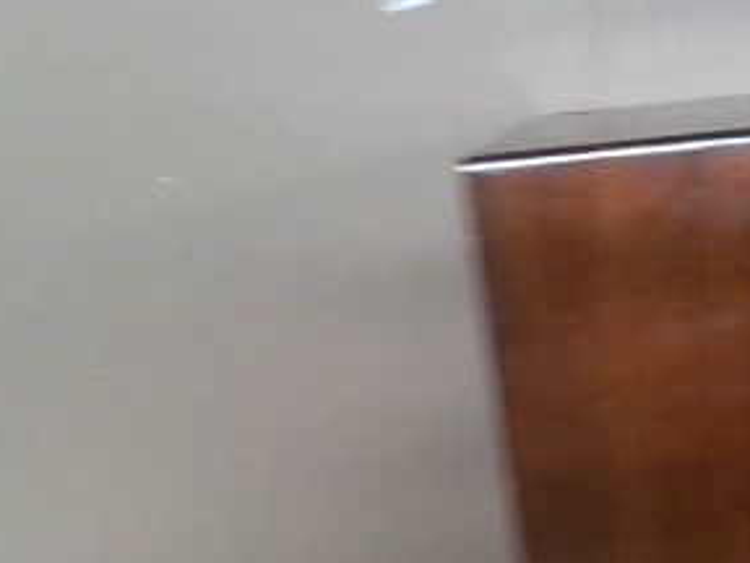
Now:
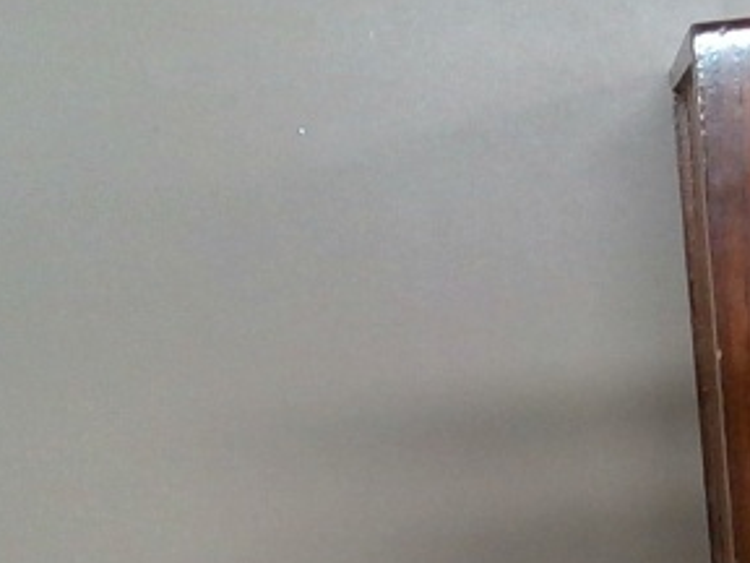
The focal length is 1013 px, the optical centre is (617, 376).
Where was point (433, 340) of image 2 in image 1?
[311, 387]
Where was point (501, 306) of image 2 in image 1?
[376, 354]
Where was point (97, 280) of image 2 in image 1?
out of view
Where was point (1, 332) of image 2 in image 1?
out of view
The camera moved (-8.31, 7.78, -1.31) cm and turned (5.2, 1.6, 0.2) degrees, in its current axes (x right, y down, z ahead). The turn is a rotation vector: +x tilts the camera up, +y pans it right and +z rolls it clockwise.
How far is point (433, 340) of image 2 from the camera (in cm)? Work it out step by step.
In image 1: (311, 387)
Lens distortion: small
With the camera's turn undone = (311, 387) rotated by (-5.2, -1.6, -0.2) degrees = (278, 481)
Shift in x = 278 - 433 = -155 px
Pixels from centre = 278 - 617 = -339 px
Depth = (focal length * move right - pixels from centre * move ahead) / shift = (1013 * (-8.31) - (-339) * (-1.31)) / (-155) = (-8418.03 - 444.09) / (-155) = -8862.12 / (-155) = 57.2 cm
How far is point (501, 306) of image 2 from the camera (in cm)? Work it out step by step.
In image 1: (376, 354)
Lens distortion: small
With the camera's turn undone = (376, 354) rotated by (-5.2, -1.6, -0.2) degrees = (345, 447)
Shift in x = 345 - 501 = -156 px
Pixels from centre = 345 - 617 = -272 px
Depth = (focal length * move right - pixels from centre * move ahead) / shift = (1013 * (-8.31) - (-272) * (-1.31)) / (-156) = (-8418.03 - 356.32) / (-156) = -8774.35 / (-156) = 56.2 cm
